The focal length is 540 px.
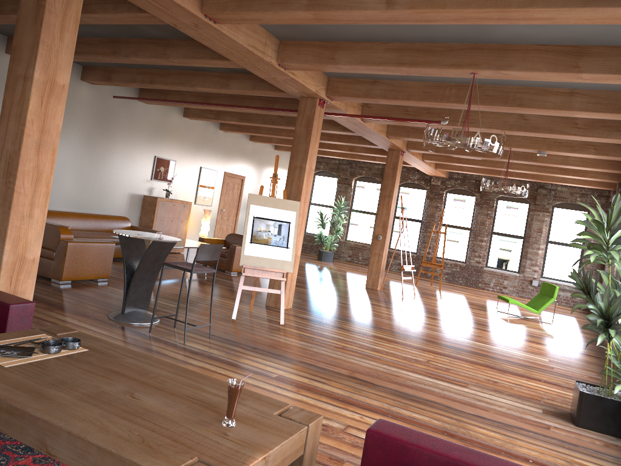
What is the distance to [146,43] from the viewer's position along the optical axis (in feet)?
23.7

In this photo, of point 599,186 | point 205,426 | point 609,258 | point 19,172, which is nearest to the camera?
point 205,426

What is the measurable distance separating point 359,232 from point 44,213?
1376 centimetres

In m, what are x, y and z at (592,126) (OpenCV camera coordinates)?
(3.93, -1.14, 7.50)

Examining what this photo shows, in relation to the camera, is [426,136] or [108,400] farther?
[426,136]

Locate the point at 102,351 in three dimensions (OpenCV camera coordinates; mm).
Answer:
(-1112, 762, 2867)

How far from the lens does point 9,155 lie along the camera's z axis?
3772 millimetres

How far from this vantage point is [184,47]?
6929 millimetres

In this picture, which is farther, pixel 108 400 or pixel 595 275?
pixel 595 275

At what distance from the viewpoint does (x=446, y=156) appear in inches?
501

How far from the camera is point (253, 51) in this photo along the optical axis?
588 centimetres

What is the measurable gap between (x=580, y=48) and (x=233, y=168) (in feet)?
35.0

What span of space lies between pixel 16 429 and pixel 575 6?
400cm

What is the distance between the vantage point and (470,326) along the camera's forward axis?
8979mm

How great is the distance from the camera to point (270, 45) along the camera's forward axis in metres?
6.17

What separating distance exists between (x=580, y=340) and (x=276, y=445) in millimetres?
8988

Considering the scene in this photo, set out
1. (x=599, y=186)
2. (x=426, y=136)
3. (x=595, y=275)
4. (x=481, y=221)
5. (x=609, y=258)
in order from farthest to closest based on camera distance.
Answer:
(x=481, y=221) → (x=595, y=275) → (x=599, y=186) → (x=426, y=136) → (x=609, y=258)

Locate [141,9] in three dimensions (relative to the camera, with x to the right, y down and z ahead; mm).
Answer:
(-1673, -1967, 5320)

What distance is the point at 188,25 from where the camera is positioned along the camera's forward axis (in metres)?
5.31

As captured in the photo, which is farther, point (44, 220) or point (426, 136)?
point (426, 136)

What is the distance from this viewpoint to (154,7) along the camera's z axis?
495cm

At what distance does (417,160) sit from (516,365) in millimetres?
6970

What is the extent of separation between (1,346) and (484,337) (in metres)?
7.07
